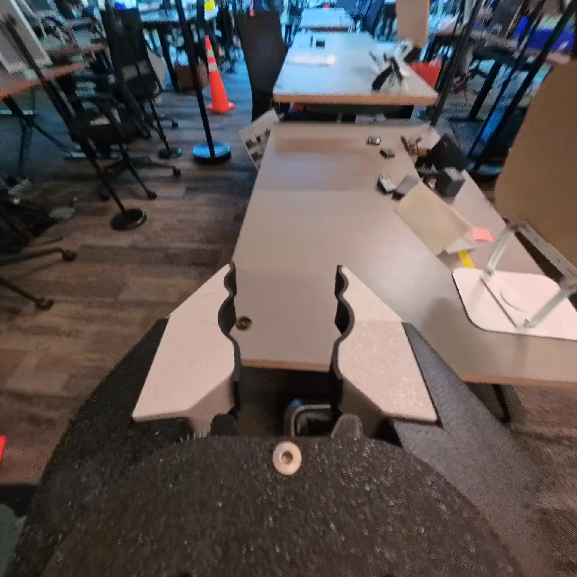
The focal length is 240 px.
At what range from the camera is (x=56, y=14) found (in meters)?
2.316

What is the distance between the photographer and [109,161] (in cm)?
248.3

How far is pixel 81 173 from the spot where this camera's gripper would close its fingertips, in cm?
311.7

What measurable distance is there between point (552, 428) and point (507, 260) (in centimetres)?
89.1

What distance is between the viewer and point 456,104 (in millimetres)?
3479

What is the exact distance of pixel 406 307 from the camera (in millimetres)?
519

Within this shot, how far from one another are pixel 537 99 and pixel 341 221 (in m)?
0.416

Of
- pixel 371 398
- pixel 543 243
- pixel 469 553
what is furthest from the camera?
pixel 543 243

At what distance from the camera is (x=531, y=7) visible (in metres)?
2.044

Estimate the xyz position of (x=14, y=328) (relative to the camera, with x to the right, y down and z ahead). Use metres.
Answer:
(-1.446, 0.210, 1.277)

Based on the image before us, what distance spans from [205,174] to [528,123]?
7.737 ft

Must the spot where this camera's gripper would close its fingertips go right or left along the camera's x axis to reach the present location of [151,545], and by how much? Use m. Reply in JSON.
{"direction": "left", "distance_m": 0.022}

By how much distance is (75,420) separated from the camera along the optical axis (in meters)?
0.060

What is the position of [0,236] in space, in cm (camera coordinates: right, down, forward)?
(-186.4, -33.4, 156.8)

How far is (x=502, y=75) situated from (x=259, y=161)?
3564mm

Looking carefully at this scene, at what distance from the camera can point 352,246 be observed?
63.8 cm

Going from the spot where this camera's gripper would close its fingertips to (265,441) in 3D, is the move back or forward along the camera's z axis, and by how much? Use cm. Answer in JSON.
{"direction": "back", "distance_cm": 10.0}

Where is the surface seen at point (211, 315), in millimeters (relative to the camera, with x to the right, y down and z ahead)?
(-30, 10, 94)

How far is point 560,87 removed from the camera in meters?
0.336

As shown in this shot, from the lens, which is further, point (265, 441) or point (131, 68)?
point (131, 68)

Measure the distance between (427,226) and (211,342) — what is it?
717mm

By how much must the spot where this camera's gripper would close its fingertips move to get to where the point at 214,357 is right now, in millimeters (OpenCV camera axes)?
(-23, 36, -77)

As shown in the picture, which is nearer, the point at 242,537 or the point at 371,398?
the point at 242,537

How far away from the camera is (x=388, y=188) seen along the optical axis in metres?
0.779

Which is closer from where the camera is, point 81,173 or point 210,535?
point 210,535

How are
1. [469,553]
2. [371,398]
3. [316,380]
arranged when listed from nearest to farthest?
1. [469,553]
2. [371,398]
3. [316,380]

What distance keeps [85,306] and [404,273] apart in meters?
1.625
